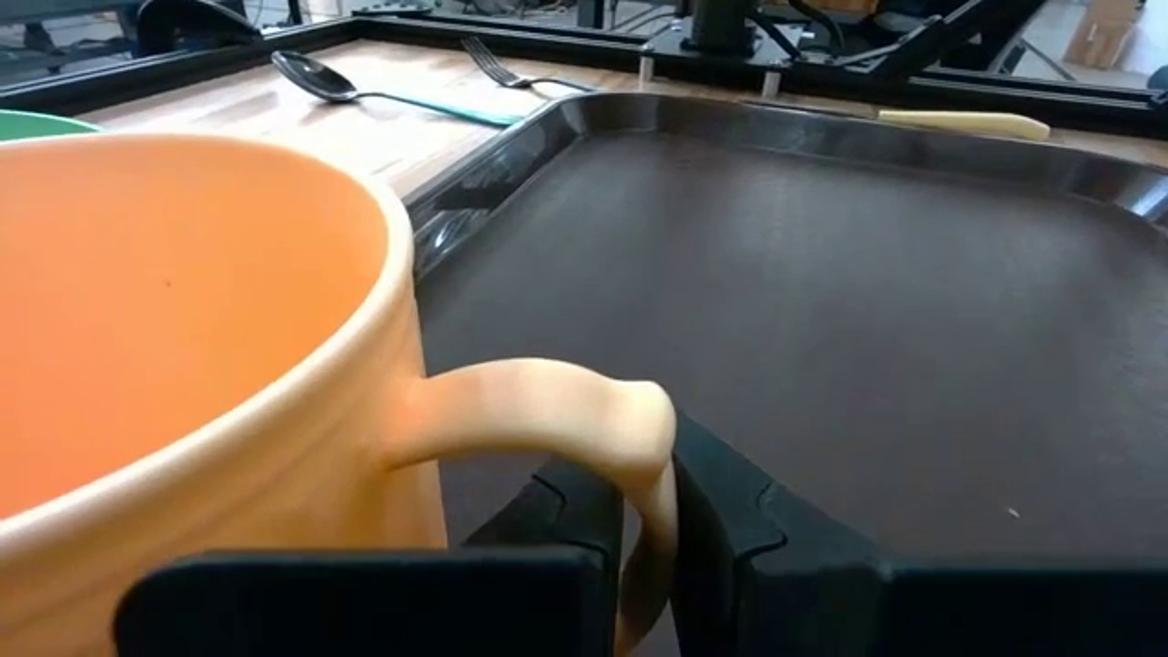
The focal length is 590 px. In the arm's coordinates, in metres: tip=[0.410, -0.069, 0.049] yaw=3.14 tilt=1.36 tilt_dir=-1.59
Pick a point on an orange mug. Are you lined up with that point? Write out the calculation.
Orange mug: pixel (229, 420)
Spot straight below the gripper: (616, 588)
Offset right in the image ≈ -0.043 m
Offset up in the image ≈ -0.044 m (measured in the arm's xy plane; from this camera angle, the point appears above the landing spot)
Image right, in the arm's axes = (cos(yaw), sin(yaw)) = (cos(3.14), sin(3.14)) = (-1.000, 0.002)
Image up, in the arm's axes = (-sin(yaw), cos(yaw)) = (-0.002, -1.000)
Move = offset right × image right + offset up × image up = -0.043 × (-1.000, 0.002) + (-0.044) × (-0.002, -1.000) = (0.043, 0.044) m
Target = tip + move = (0.410, -0.069) + (0.043, 0.044) = (0.453, -0.025) m
Length of the move = √(0.043² + 0.044²) = 0.062 m
Lined up (within 0.02 m)? 0.062 ≥ 0.02, so no
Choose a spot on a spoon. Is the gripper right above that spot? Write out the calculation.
Spoon: pixel (302, 70)
Spot straight below the gripper: (616, 588)
Offset right in the image ≈ -0.215 m
Offset up in the image ≈ 0.374 m
Image right, in the arm's axes = (cos(yaw), sin(yaw)) = (cos(3.14), sin(3.14)) = (-1.000, 0.002)
Image up, in the arm's axes = (-sin(yaw), cos(yaw)) = (-0.002, -1.000)
Move = offset right × image right + offset up × image up = -0.215 × (-1.000, 0.002) + 0.374 × (-0.002, -1.000) = (0.214, -0.374) m
Target = tip + move = (0.410, -0.069) + (0.214, -0.374) = (0.624, -0.443) m
Length of the move = √(0.214² + (-0.374)²) = 0.431 m
Lined up (within 0.02 m)? 0.431 ≥ 0.02, so no
